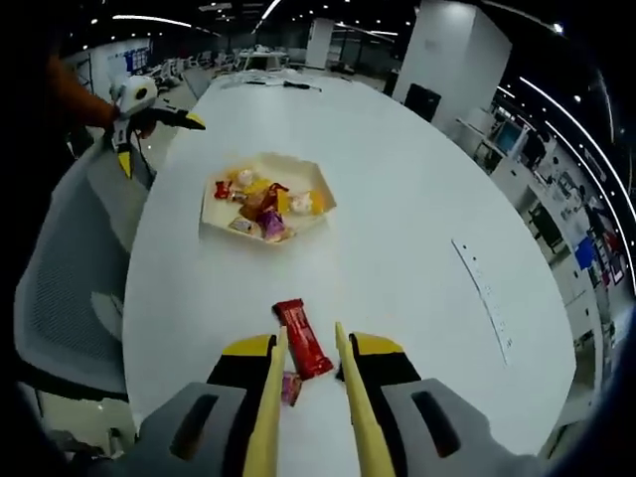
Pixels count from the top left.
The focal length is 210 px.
Prompt: Compare the depth of the point at (410, 298) and the point at (371, 134); which is closer to the camera?
Response: The point at (410, 298)

Prompt: Say the depth of the point at (338, 240).
Response: About 31.6cm

Prompt: What's the 3D distance the point at (392, 152) to the point at (302, 187)?
Response: About 34.5cm

Prompt: How much extra depth does the point at (392, 152) have over the point at (455, 253)?
Response: About 19.6cm

Prompt: Is the distance from the camera to the point at (302, 187) smaller than the distance from the camera to the point at (192, 340)?
Response: Nope

Prompt: Any idea how far the point at (338, 240) is from the point at (371, 134)?
Response: About 47.1cm

